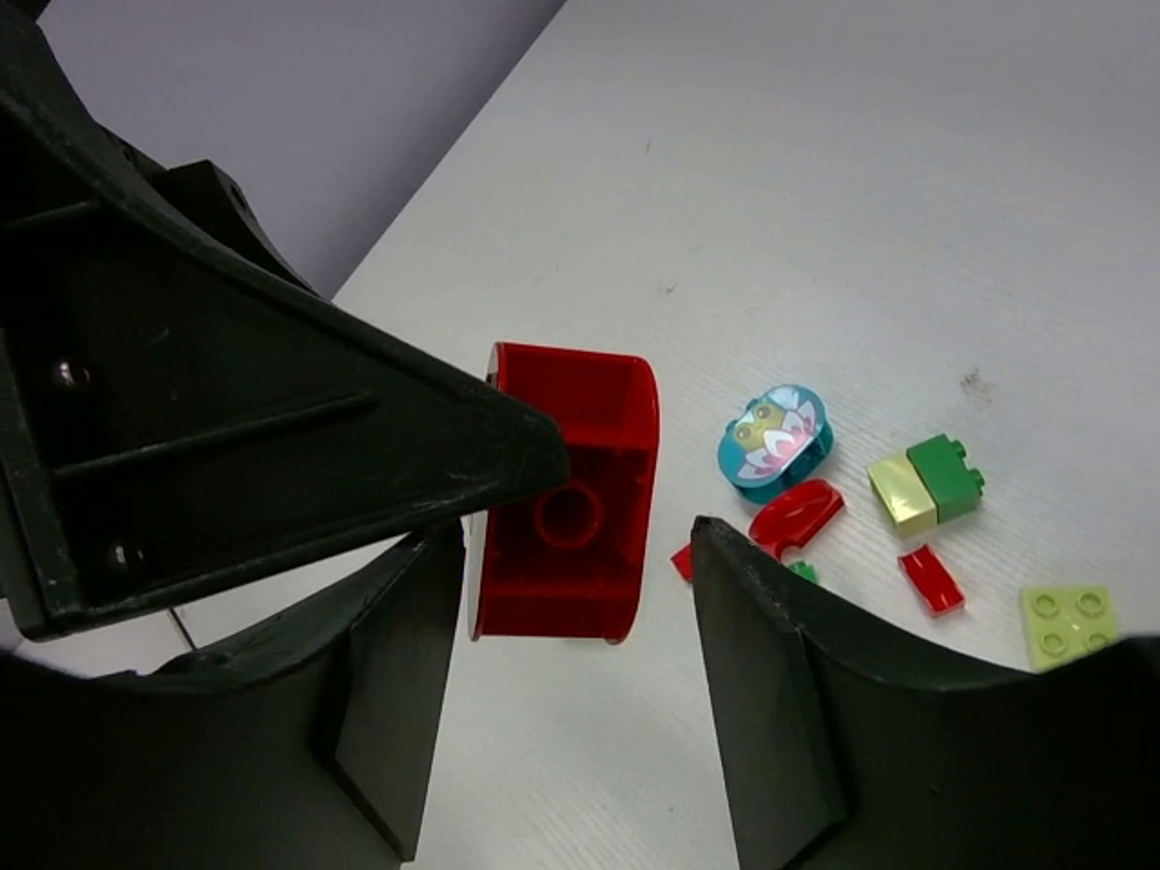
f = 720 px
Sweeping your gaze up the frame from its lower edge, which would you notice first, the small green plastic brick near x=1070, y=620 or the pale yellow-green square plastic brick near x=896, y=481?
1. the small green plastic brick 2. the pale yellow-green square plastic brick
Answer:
1
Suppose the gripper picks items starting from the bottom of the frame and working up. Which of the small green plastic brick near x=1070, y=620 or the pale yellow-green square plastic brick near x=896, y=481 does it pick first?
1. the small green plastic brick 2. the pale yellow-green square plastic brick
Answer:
1
